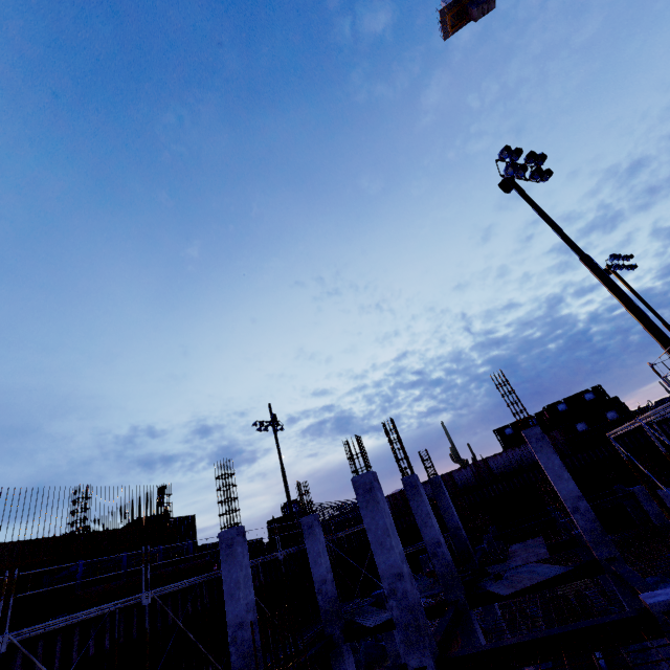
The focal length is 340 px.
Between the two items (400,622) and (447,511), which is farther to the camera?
(447,511)

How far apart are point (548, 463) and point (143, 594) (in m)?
14.7

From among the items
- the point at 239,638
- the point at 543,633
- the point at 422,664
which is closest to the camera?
the point at 543,633

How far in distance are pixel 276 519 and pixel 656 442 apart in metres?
27.3

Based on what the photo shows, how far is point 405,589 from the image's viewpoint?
8.03m

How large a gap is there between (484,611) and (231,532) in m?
12.3

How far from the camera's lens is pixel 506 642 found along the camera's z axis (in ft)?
23.4

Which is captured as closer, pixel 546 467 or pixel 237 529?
pixel 237 529

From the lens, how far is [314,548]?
14.2 metres

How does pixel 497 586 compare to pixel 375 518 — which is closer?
pixel 375 518

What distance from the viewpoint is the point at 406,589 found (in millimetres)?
8023

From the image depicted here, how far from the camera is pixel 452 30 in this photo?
1636 inches

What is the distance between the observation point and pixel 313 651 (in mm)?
11414

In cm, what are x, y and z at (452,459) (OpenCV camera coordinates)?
(1691, 1781, 4809)

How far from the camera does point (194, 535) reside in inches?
1125

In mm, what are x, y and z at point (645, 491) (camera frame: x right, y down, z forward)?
(19530, 9847, 21078)

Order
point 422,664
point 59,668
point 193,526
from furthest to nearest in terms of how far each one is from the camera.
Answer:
point 193,526 > point 59,668 > point 422,664

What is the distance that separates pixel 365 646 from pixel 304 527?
9.36m

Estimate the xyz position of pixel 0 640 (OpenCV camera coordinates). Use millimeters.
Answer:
(-8292, 7565, 8305)

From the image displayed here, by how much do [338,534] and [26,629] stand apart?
17.9 m

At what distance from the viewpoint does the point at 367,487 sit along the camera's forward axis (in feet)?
30.4

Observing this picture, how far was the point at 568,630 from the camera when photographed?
6672mm

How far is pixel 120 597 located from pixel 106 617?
210 centimetres
